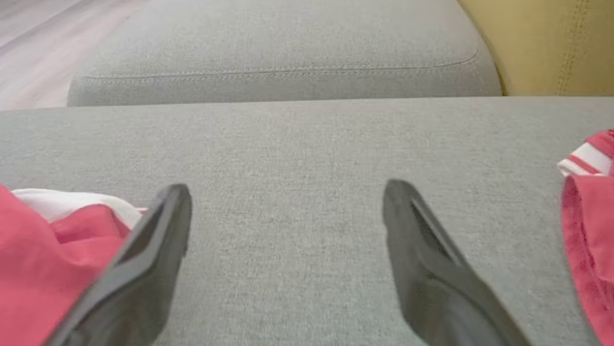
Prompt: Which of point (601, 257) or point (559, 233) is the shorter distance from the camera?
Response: Point (601, 257)

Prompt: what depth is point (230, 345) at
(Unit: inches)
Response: 7.5 inches

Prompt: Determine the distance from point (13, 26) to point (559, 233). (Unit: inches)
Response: 95.4 inches

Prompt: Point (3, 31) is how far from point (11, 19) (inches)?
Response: 8.1 inches

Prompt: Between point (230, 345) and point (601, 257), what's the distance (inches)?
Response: 5.9 inches

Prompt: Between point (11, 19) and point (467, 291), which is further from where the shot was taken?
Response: Point (11, 19)

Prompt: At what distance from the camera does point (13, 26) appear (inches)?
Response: 80.8 inches

